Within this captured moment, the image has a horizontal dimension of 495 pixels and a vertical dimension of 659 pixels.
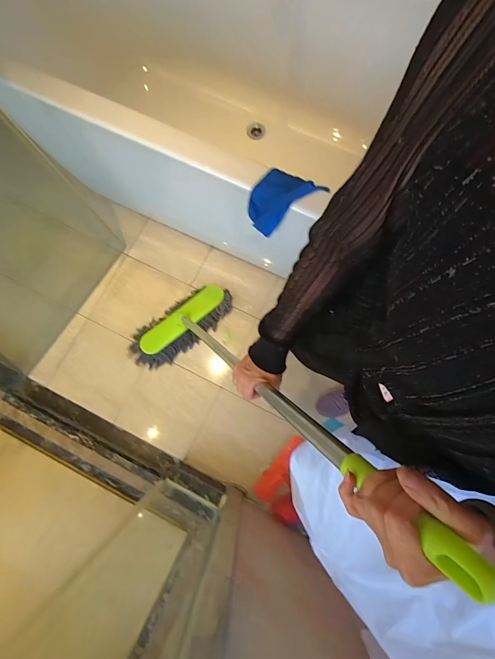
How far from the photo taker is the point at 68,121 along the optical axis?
0.891m

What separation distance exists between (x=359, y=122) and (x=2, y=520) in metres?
2.083

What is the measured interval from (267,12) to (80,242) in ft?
3.547

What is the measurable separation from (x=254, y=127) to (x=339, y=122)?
31.9 centimetres

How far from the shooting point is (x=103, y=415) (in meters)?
1.242

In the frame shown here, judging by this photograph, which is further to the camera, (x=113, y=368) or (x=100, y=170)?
(x=113, y=368)

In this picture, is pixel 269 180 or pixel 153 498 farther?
pixel 153 498

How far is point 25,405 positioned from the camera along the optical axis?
1206 millimetres

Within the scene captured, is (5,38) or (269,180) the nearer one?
(269,180)

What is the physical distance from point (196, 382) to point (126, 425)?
313mm

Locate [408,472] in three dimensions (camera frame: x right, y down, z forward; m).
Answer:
(0.124, 0.111, 0.245)

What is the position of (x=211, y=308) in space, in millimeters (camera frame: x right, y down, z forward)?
(-139, -83, 1259)

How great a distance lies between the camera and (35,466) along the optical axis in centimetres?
133.8

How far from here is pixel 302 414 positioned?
0.412 meters

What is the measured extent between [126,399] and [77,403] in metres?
0.186

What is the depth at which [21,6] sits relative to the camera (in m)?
1.116

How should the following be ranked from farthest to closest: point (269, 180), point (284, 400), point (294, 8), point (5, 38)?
1. point (5, 38)
2. point (294, 8)
3. point (269, 180)
4. point (284, 400)

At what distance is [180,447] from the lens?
1.193 meters

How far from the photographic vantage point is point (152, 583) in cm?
130.5

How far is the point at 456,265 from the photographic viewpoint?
0.170 m

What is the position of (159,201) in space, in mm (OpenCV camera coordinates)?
(-326, -474, 1195)

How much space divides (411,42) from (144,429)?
4.948 feet

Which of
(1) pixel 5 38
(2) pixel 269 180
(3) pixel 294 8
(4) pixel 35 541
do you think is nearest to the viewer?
(2) pixel 269 180
